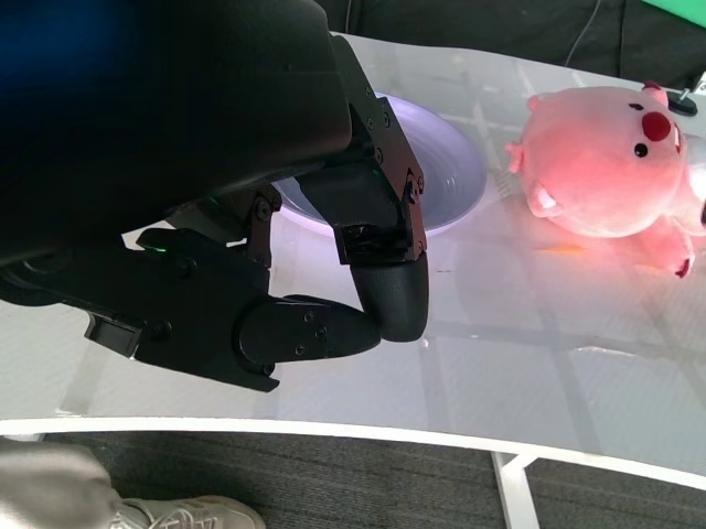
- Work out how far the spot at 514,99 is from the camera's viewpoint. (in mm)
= 523
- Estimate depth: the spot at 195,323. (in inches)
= 3.6
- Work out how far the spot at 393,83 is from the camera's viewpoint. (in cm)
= 48.1
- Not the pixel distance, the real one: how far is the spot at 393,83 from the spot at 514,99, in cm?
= 15.5
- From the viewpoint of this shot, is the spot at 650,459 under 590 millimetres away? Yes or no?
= yes
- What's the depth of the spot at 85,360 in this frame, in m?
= 0.212
